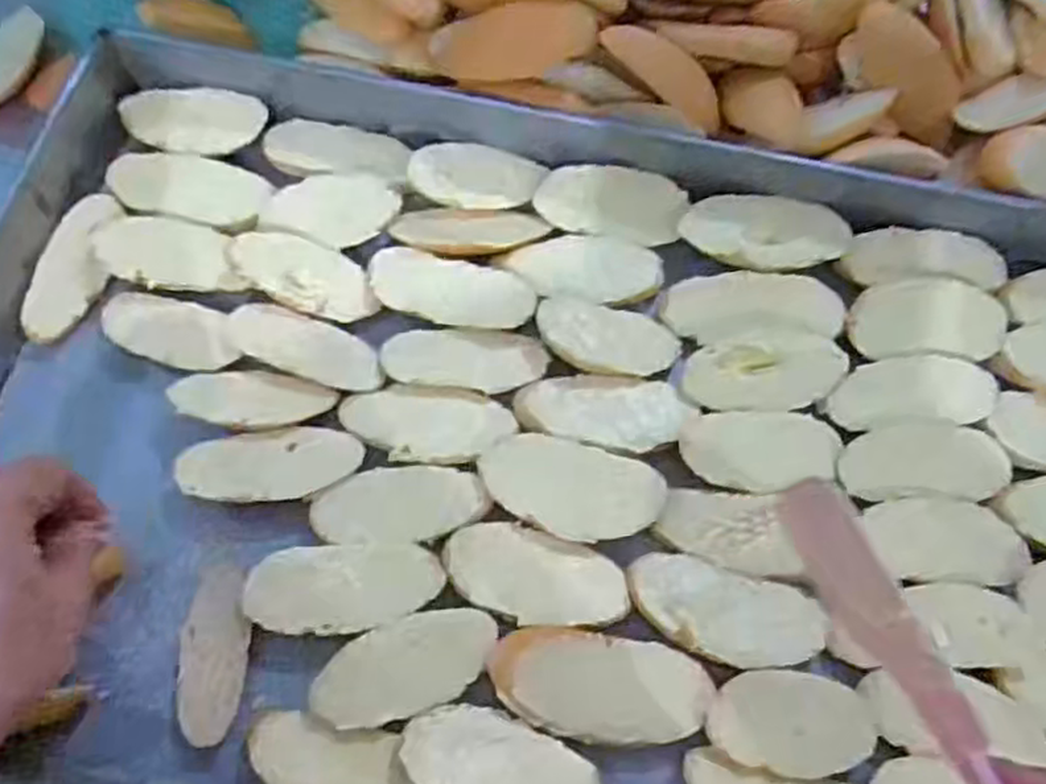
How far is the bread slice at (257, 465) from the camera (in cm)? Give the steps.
Edge pixels: (173, 477), (365, 454)
Physical span ≈ 9.3 cm
Span in the image = √((365 - 173)² + (477 - 454)²) = 193 px
Focal length ≈ 820 px
Distance from the camera = focal length × physical span / span in the image = 820 × 9.3 / 193 = 39.5 cm
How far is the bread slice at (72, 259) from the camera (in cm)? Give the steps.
Edge pixels: (110, 195), (36, 342)
Physical span ≈ 8.6 cm
Span in the image = √((110 - 36)² + (342 - 195)²) = 165 px
Distance from the camera = focal length × physical span / span in the image = 820 × 8.6 / 165 = 42.7 cm
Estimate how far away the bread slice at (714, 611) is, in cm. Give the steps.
Edge pixels: (629, 587), (825, 646)
Physical span ≈ 9.4 cm
Span in the image = √((825 - 629)² + (646 - 587)²) = 205 px
Distance from the camera = focal length × physical span / span in the image = 820 × 9.4 / 205 = 37.6 cm
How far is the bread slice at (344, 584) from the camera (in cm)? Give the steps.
Edge pixels: (242, 592), (445, 586)
Physical span ≈ 9.2 cm
Span in the image = √((445 - 242)² + (592 - 586)²) = 203 px
Distance from the camera = focal length × physical span / span in the image = 820 × 9.2 / 203 = 37.2 cm
